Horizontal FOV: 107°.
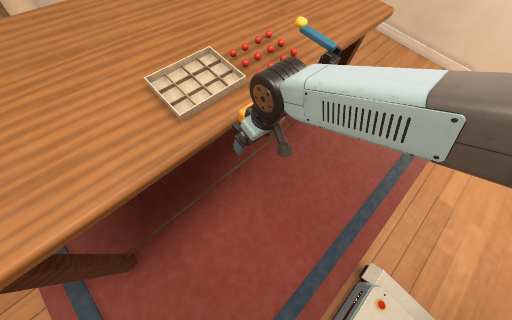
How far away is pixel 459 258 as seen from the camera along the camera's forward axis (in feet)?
3.958

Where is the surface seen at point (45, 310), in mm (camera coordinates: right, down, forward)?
(-1061, 758, 959)

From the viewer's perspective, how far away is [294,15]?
0.878m

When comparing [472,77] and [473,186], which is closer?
[472,77]

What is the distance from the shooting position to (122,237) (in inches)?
43.62

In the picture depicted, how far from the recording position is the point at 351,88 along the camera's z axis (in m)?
0.206

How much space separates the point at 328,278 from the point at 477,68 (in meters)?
2.508

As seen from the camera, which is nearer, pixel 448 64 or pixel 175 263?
pixel 175 263

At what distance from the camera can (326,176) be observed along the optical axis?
53.90 inches

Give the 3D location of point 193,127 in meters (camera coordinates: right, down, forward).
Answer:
(-0.188, -0.098, 0.573)

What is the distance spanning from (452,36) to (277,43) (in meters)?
2.274

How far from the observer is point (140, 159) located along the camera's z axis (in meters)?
0.517

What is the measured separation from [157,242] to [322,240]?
0.988 meters

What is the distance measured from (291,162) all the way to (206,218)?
699 mm

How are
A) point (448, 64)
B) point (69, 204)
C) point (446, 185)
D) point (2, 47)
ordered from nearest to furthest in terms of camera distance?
point (69, 204) → point (2, 47) → point (446, 185) → point (448, 64)

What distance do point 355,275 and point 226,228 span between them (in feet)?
2.668

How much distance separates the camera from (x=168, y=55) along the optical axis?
703 millimetres

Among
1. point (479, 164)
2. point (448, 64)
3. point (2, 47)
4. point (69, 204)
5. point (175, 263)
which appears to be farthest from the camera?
point (448, 64)

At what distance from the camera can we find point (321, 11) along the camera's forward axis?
0.909 meters

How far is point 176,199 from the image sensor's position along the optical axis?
4.016ft

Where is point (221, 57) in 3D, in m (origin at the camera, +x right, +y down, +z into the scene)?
(-0.123, -0.366, 0.679)

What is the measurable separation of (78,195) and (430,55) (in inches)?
120.61
